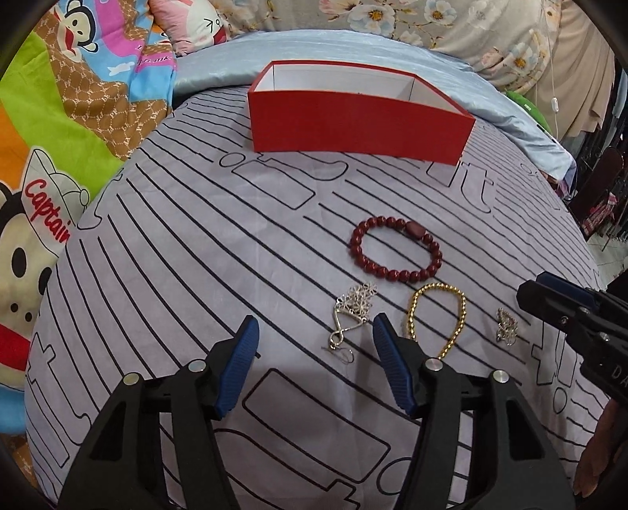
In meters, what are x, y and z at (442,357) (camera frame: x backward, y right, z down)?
(-0.117, 0.074, 0.060)

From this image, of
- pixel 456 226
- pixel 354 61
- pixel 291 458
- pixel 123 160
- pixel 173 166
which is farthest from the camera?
pixel 354 61

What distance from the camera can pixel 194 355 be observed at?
0.115 m

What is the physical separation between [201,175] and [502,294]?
0.275 metres

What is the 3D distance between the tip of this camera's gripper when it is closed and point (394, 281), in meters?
0.058

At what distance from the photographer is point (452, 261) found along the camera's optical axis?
16.0 centimetres

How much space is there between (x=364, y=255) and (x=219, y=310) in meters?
0.097

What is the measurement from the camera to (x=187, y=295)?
134 mm

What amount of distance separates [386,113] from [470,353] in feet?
0.667

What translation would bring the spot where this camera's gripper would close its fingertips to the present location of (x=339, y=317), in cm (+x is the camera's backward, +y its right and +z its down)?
(-0.3, 1.5, 0.1)

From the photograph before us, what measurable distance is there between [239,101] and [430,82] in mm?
386

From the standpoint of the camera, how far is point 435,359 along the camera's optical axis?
0.074 metres

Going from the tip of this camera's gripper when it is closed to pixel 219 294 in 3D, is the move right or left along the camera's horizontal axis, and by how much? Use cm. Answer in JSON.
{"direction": "left", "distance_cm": 5.7}

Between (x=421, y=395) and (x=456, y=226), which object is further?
(x=456, y=226)

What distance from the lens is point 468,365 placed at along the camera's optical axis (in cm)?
11.6

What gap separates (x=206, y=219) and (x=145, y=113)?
0.333 meters

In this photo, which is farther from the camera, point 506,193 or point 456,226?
point 506,193

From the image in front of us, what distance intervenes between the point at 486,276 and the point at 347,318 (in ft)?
0.388

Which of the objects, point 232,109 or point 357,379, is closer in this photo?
point 357,379

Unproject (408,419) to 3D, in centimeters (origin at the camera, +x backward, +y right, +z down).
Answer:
(-9.9, 5.0, 8.7)

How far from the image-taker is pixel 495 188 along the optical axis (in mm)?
218

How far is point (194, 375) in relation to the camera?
68mm

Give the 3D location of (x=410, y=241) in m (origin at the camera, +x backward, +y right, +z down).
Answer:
(-0.168, 0.071, -0.010)

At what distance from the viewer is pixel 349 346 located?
0.406ft

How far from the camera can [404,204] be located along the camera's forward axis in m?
0.188

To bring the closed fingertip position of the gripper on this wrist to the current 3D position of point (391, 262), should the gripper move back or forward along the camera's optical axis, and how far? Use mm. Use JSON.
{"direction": "forward", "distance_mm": 26}

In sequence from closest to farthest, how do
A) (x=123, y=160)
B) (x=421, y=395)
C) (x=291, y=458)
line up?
(x=421, y=395) < (x=291, y=458) < (x=123, y=160)
